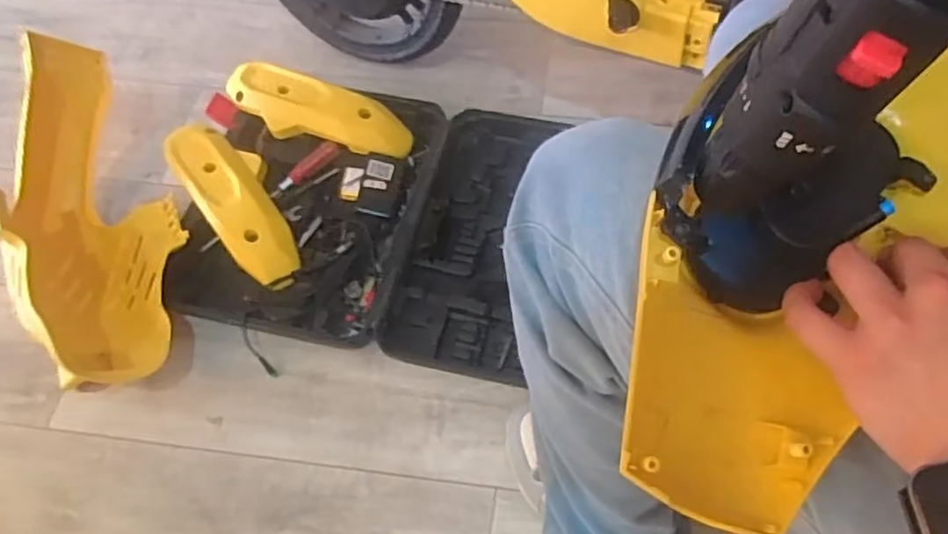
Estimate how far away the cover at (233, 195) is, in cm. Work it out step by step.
Endpoints: (182, 127), (289, 283)
True size ≈ 27.8 cm
Size in the image = √((289 - 182)² + (283 - 127)²) = 189 px
Focal length ≈ 640 px
Distance from the camera = focal length · true size / size in the image = 640 · 27.8 / 189 = 94.1 cm
